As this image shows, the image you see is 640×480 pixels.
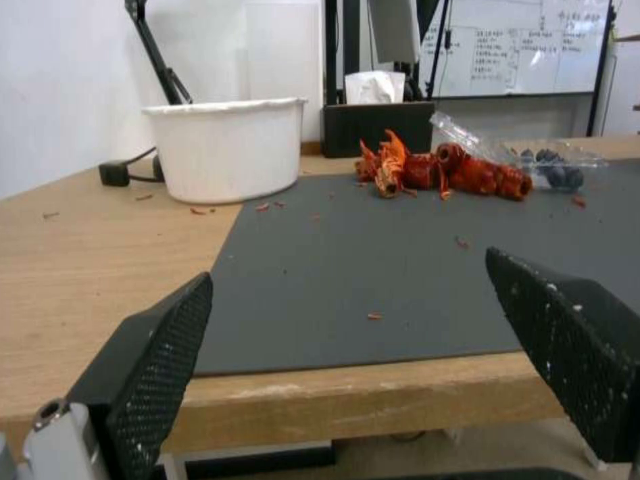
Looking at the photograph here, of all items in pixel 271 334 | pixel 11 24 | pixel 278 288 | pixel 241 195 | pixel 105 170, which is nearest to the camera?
pixel 271 334

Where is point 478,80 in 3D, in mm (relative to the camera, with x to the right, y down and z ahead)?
(1186, -900, 2453)

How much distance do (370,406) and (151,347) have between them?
103 mm

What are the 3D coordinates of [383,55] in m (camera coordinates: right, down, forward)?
(0.294, -0.640, 1.519)

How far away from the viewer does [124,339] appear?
0.09 metres

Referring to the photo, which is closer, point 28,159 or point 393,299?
point 393,299

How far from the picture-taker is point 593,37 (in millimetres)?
2473

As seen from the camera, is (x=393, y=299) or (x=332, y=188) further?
(x=332, y=188)

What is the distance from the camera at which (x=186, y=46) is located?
0.68 meters

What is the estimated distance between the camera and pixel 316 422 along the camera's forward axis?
153mm

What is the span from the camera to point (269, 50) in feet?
2.21

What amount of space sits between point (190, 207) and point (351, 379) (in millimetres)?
318

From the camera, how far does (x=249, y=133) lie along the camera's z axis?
0.38m

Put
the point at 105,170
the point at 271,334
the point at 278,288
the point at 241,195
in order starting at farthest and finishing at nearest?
1. the point at 105,170
2. the point at 241,195
3. the point at 278,288
4. the point at 271,334

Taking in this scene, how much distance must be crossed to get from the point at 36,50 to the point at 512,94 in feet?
9.28

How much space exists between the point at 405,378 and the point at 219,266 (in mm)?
165

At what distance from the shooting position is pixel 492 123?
9.179 feet

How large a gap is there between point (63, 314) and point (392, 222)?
0.897 feet

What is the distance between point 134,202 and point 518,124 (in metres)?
3.16

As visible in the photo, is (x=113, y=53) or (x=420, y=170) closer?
(x=420, y=170)

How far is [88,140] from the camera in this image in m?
0.71

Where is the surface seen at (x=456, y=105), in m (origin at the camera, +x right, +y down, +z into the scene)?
(1.137, -0.839, 2.729)

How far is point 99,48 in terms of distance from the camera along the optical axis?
0.67 meters
